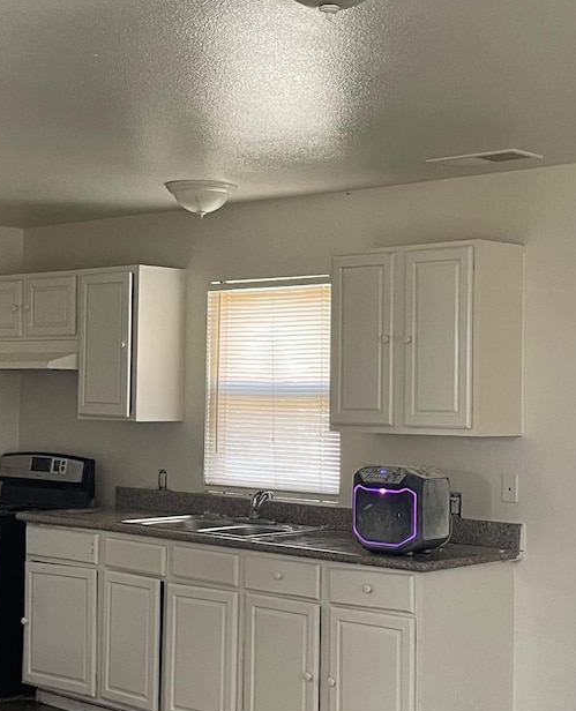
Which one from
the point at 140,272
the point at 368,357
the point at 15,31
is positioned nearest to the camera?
the point at 15,31

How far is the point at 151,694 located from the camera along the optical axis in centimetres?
529

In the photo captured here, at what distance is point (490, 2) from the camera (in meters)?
2.83

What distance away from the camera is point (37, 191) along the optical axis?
5611 millimetres

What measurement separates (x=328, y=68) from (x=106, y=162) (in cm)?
166

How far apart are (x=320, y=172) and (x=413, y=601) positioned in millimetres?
1798

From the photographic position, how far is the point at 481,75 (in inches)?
137

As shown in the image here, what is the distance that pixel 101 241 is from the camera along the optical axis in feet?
21.6

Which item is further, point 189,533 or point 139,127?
point 189,533

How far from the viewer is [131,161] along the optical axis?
15.9 feet

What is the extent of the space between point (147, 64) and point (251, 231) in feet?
8.33

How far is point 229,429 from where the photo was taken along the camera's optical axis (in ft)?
19.7

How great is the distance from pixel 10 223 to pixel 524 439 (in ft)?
10.9

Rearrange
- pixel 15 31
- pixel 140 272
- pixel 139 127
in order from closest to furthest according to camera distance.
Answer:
pixel 15 31
pixel 139 127
pixel 140 272

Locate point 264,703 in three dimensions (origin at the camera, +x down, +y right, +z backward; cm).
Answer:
(139, -9, -487)

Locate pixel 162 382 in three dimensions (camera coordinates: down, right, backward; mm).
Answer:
(135, -629, -6045)

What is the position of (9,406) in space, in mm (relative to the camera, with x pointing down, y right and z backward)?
(294, -1595, -6927)

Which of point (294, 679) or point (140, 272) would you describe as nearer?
point (294, 679)

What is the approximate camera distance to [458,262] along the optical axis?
4758 millimetres

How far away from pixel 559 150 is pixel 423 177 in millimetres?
766

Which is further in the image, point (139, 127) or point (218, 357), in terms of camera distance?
point (218, 357)

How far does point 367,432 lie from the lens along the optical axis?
5115mm

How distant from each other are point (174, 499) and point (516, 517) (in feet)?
6.32
